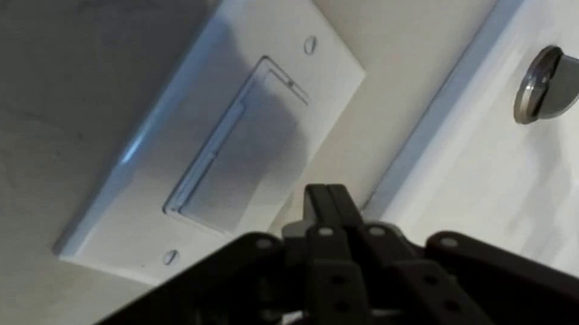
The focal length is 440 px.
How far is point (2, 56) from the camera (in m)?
0.11
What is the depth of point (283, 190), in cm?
19.1
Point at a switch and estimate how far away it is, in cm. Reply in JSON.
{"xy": [222, 174], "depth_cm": 16.6}
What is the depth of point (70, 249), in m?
0.14
